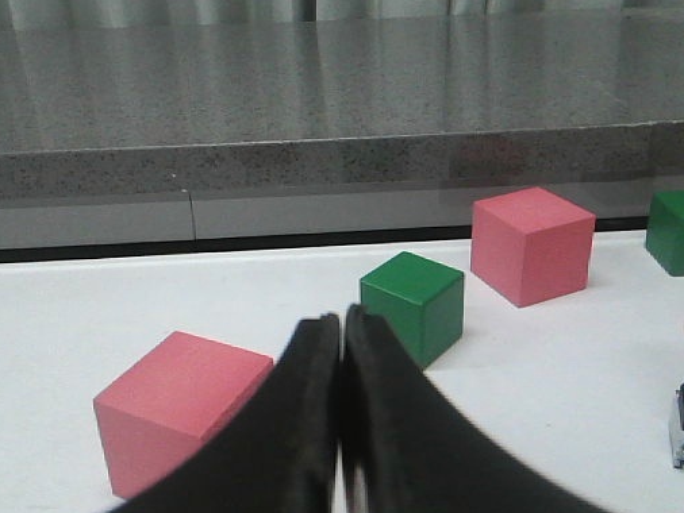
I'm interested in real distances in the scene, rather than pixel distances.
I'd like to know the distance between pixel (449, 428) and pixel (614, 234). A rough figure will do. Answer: Estimated: 53cm.
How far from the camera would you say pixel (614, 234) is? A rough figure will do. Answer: About 56cm from the camera.
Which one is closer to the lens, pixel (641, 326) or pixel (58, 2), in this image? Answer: Pixel (641, 326) is the nearer one.
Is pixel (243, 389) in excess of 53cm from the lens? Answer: no
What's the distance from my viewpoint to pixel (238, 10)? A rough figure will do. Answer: Approximately 107cm.
